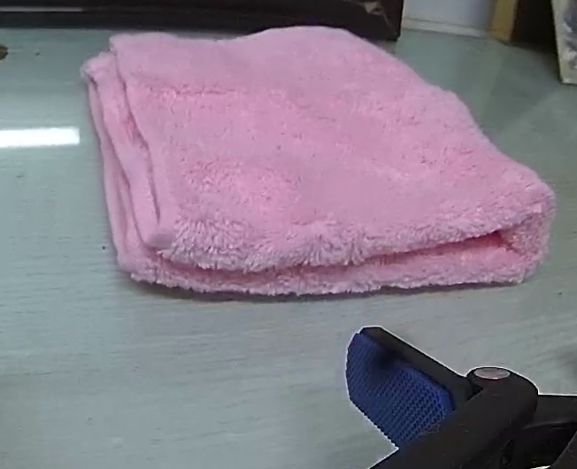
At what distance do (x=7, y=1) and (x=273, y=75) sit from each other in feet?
0.56

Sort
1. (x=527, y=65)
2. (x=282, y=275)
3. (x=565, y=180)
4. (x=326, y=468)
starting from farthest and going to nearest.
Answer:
(x=527, y=65), (x=565, y=180), (x=282, y=275), (x=326, y=468)

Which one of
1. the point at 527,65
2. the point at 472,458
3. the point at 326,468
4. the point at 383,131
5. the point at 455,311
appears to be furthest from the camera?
the point at 527,65

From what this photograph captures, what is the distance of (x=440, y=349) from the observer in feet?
0.71

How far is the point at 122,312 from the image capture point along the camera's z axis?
0.648ft

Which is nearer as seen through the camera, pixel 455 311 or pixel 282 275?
pixel 282 275

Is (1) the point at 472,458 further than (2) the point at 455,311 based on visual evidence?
No

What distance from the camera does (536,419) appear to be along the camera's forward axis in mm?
94

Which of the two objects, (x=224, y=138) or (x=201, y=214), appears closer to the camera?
(x=201, y=214)

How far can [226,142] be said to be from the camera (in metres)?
0.24

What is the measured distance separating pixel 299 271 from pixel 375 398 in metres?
0.07

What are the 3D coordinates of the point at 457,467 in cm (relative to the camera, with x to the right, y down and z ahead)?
(2.2, 2.9, 7.7)

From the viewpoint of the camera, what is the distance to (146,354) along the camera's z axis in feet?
0.61

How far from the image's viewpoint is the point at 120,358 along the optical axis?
0.599ft

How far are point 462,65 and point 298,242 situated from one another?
0.30 metres

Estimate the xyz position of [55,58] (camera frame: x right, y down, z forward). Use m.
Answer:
(-0.122, -0.093, 0.326)

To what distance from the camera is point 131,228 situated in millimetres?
196

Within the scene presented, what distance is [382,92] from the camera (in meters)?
0.28

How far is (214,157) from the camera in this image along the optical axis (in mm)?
214

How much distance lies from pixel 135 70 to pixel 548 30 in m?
0.39

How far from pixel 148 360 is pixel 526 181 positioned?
14.6 cm

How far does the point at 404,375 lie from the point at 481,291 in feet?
0.42

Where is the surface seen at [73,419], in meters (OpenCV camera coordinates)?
(-0.054, 0.049, 0.162)
